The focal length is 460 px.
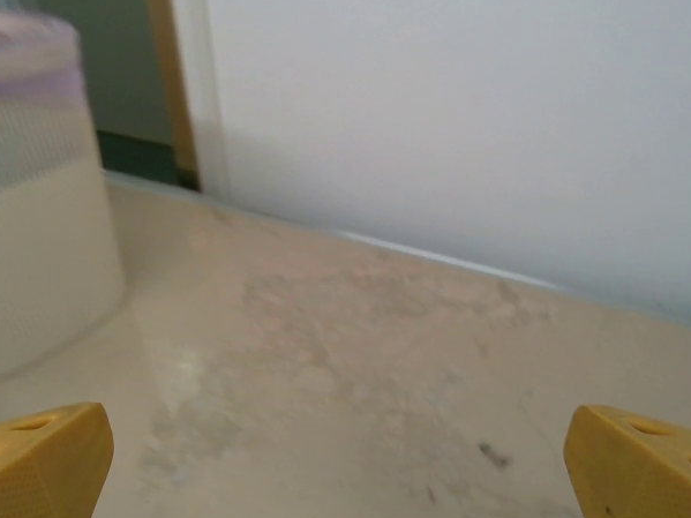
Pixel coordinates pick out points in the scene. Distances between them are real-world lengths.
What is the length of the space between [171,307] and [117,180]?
15.62 inches

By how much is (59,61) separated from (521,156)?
54.6 centimetres

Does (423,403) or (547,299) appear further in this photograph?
(547,299)

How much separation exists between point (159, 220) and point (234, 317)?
0.273m

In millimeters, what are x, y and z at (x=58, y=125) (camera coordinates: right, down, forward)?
(-272, -127, 421)

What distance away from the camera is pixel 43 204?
430 mm

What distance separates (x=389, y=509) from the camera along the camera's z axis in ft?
1.219

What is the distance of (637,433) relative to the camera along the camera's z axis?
78mm

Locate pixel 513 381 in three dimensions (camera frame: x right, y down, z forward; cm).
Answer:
(17.9, 13.0, 48.6)

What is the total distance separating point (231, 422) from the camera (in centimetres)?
43.1

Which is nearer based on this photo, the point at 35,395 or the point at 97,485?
the point at 97,485

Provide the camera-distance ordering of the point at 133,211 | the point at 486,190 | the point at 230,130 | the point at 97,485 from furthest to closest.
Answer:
the point at 230,130 → the point at 133,211 → the point at 486,190 → the point at 97,485

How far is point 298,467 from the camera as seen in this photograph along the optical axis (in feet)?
1.304

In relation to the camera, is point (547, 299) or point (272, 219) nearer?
point (547, 299)

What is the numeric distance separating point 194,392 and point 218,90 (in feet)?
1.703

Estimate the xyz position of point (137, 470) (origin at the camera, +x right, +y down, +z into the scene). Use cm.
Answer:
(-18.1, 18.4, 38.8)

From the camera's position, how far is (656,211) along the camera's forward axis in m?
0.595

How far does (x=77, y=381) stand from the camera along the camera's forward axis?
461mm

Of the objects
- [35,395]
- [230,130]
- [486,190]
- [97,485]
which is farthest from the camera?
[230,130]

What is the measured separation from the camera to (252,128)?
0.772 m

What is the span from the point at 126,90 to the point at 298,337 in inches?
87.43

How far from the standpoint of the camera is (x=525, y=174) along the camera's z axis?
0.635 metres

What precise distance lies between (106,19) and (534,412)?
2420 mm
